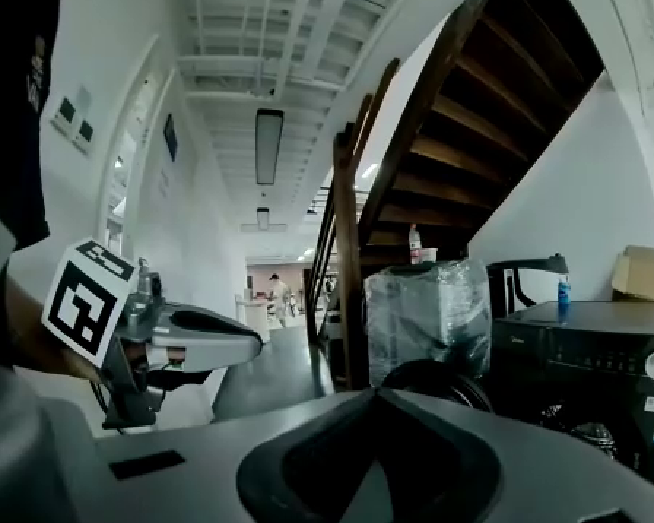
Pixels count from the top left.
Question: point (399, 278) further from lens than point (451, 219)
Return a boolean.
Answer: false

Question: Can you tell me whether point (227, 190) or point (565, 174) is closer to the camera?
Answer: point (565, 174)

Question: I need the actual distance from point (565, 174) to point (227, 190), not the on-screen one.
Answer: 13.4 ft

